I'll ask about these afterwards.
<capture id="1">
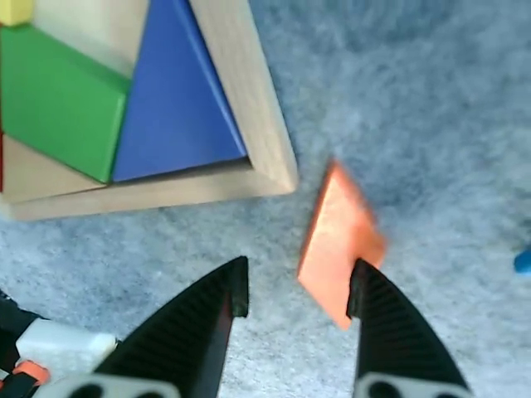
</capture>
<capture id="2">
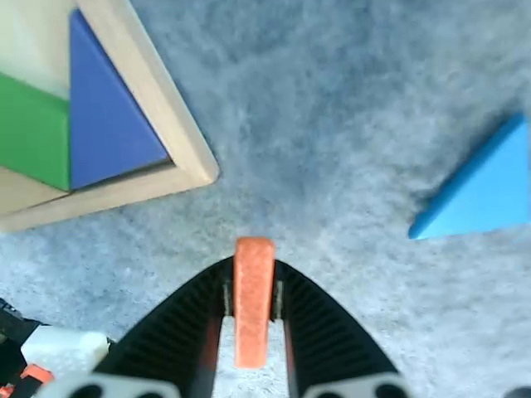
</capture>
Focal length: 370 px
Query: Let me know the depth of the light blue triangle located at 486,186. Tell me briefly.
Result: 109 millimeters from the camera.
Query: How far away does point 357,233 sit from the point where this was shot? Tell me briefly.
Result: The camera is 139 millimeters from point 357,233.
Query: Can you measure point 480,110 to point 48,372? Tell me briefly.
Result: My estimate is 277 millimeters.
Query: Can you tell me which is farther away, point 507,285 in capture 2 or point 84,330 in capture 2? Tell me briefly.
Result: Point 84,330 in capture 2, by depth.
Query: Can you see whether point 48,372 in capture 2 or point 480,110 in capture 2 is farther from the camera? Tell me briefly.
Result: That's point 48,372 in capture 2.
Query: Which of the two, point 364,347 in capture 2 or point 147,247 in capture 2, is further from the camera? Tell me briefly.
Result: Point 147,247 in capture 2 is more distant.
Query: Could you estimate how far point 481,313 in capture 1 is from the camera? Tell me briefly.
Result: 132 millimeters or so.
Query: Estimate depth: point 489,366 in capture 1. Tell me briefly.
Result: Looks like 150 millimeters.
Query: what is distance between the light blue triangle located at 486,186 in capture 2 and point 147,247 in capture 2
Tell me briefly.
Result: It's about 136 millimeters.
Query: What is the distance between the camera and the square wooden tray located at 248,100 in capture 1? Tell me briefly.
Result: Close to 94 millimeters.
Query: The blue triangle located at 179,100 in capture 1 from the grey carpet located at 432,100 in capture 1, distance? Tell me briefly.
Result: Roughly 64 millimeters in a straight line.
